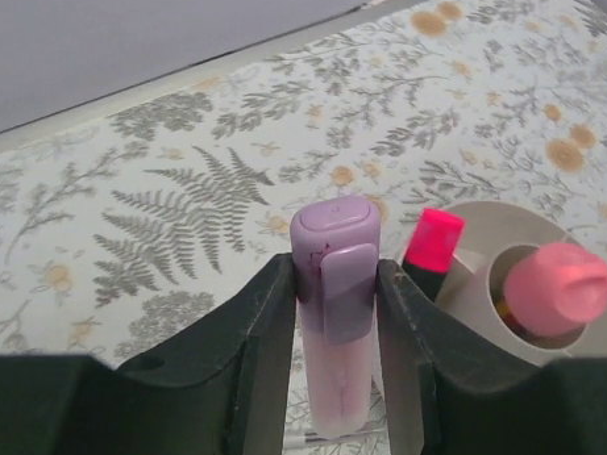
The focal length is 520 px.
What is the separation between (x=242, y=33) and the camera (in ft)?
1.62

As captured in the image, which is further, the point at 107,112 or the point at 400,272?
the point at 107,112

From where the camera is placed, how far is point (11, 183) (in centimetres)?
38.2

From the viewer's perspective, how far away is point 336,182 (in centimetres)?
42.9

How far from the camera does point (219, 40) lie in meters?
0.48

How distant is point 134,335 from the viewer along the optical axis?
1.137 ft

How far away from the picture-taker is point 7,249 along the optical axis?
359mm

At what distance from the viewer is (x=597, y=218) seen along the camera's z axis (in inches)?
18.04

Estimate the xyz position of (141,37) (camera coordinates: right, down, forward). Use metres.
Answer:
(-0.133, -0.158, 0.429)

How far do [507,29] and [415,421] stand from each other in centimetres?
59.9

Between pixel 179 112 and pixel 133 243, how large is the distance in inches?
4.91

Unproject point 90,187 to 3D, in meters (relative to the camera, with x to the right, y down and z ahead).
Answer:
(-0.157, -0.030, 0.390)

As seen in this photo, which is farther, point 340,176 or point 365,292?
point 340,176

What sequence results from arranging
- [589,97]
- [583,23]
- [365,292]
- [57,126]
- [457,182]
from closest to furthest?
[365,292] → [57,126] → [457,182] → [589,97] → [583,23]

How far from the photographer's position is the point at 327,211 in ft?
0.44

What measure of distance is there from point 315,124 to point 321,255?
1.108 feet

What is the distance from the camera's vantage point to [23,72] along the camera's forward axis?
0.39 m

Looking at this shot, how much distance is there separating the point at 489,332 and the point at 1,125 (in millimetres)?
386

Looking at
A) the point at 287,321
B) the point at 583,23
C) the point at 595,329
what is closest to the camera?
the point at 287,321

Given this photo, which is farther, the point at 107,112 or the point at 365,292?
the point at 107,112

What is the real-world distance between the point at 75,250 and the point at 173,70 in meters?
0.20

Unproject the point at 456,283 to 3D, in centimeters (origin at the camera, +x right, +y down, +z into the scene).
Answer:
(9.2, 3.4, 30.7)

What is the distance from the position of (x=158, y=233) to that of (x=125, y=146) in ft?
0.27
